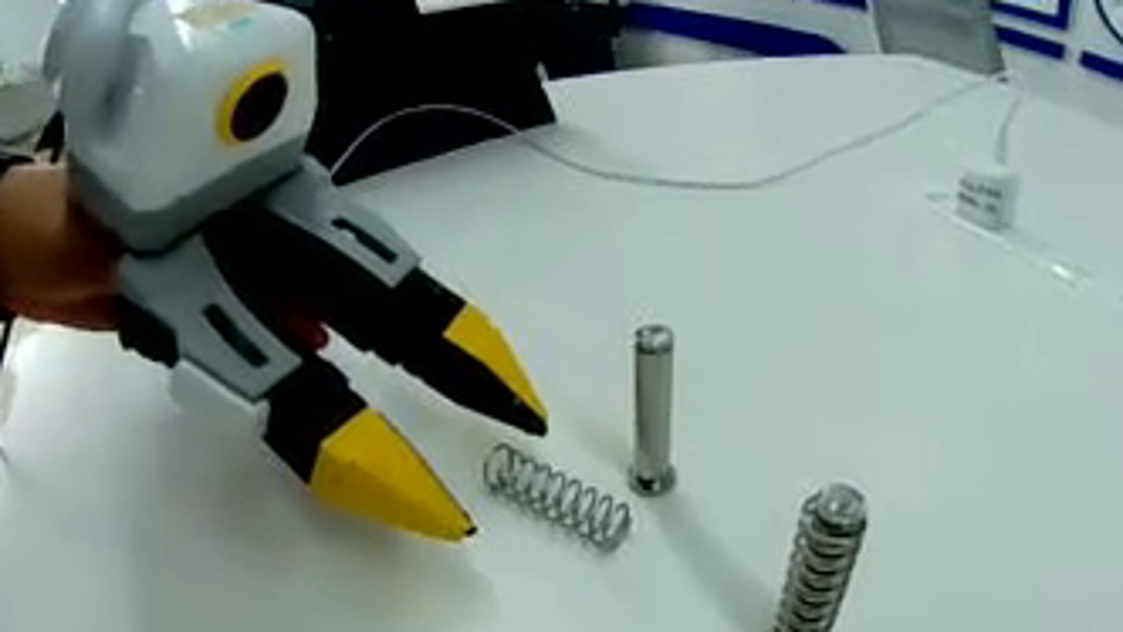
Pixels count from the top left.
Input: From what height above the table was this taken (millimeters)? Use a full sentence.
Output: The camera is 167 mm above the table.
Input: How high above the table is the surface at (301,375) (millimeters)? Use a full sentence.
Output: Relative to the table, the height of the surface at (301,375) is 59 mm.
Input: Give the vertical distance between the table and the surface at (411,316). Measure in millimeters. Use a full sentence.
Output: Relative to the table, the height of the surface at (411,316) is 52 mm.
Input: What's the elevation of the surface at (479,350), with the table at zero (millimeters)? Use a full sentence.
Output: The surface at (479,350) is 42 mm above the table.
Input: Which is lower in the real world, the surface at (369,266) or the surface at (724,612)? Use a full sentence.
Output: Of the surface at (369,266) and the surface at (724,612), the surface at (724,612) is lower.
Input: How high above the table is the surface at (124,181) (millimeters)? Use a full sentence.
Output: Relative to the table, the height of the surface at (124,181) is 123 mm.
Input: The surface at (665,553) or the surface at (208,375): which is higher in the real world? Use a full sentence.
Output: Of the surface at (665,553) and the surface at (208,375), the surface at (208,375) is higher.
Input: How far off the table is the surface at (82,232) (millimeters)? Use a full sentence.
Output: Measured up from the table, the surface at (82,232) is at 105 mm.
